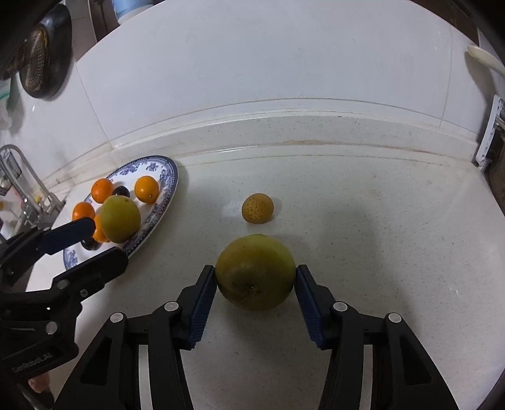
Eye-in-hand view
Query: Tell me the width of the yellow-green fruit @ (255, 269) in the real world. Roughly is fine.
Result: Roughly 5 centimeters.
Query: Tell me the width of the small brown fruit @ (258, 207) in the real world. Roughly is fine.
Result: Roughly 3 centimeters.
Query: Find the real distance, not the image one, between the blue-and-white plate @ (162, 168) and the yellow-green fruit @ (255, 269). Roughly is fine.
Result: Straight line: 21 centimeters.
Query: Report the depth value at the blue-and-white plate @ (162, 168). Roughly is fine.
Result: Close to 24 centimeters.
